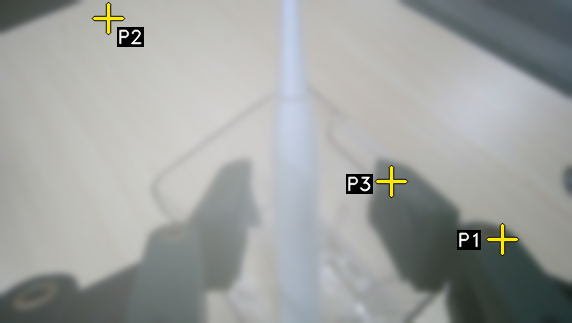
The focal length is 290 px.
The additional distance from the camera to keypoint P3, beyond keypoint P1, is 22mm.
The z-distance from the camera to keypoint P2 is 363mm.
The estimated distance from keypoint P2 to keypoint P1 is 447mm.
